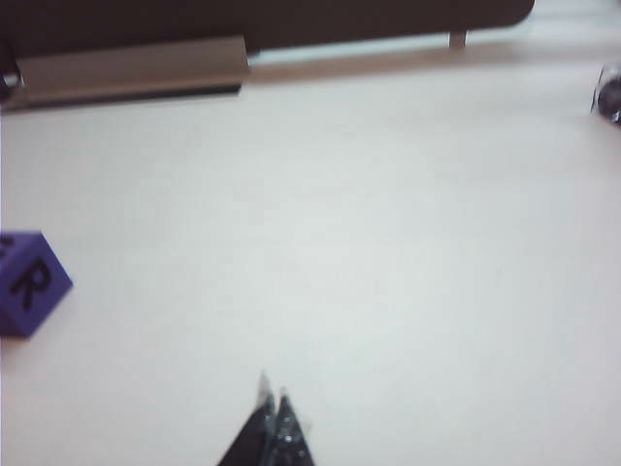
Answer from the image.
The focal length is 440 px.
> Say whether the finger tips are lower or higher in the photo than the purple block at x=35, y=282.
lower
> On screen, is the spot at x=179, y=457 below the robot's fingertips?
yes
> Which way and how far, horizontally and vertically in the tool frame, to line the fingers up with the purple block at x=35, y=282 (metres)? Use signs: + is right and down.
-0.174, 0.094
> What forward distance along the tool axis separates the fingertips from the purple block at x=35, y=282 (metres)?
0.159
